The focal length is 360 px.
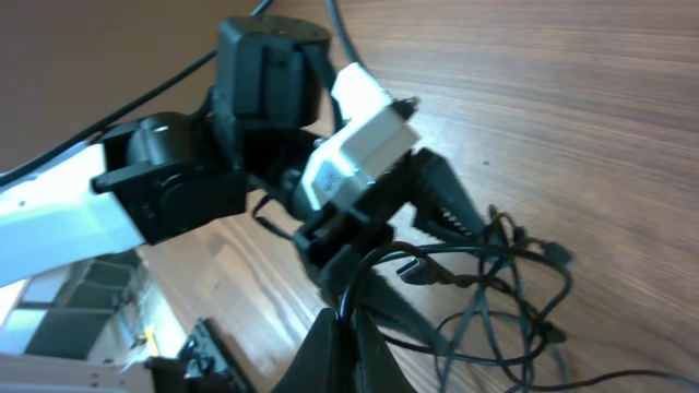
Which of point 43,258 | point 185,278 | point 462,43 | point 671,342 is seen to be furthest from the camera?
point 185,278

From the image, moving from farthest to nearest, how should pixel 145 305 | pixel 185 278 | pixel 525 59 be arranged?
pixel 145 305
pixel 185 278
pixel 525 59

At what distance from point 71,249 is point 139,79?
669mm

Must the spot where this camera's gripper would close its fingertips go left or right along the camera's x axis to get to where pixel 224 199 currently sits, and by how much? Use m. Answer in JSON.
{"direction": "left", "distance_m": 0.080}

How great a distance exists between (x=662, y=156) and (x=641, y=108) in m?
0.05

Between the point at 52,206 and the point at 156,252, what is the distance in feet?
2.15

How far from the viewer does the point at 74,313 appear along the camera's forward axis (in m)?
2.30

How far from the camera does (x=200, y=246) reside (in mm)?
691

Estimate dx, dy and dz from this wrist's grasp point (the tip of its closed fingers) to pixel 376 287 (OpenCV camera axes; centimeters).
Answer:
(1.6, 1.4, 9.3)

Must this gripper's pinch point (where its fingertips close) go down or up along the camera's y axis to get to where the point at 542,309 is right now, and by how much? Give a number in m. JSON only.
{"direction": "down", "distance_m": 0.073}

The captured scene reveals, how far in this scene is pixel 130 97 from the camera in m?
0.75

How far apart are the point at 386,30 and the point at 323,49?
1.332ft

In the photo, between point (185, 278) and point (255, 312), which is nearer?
point (255, 312)

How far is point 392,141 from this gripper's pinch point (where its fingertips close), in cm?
9.3

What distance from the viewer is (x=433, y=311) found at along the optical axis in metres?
0.39

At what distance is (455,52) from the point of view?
480 mm

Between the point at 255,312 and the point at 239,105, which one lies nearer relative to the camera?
the point at 239,105

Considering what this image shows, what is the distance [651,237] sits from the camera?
11.88 inches

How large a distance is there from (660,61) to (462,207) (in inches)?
11.51

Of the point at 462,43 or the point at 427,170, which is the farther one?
the point at 462,43

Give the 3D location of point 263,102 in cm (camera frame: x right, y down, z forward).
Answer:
(-5.2, -5.9, 22.5)

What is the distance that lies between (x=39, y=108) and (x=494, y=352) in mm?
849

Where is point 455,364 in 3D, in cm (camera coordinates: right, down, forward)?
(11.2, 17.2, 36.0)

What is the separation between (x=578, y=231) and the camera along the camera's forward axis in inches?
13.15

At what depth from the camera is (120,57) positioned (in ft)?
2.36

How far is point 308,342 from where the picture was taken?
7.2 cm

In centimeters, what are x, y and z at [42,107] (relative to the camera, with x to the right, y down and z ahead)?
(-57.5, -16.7, 66.3)
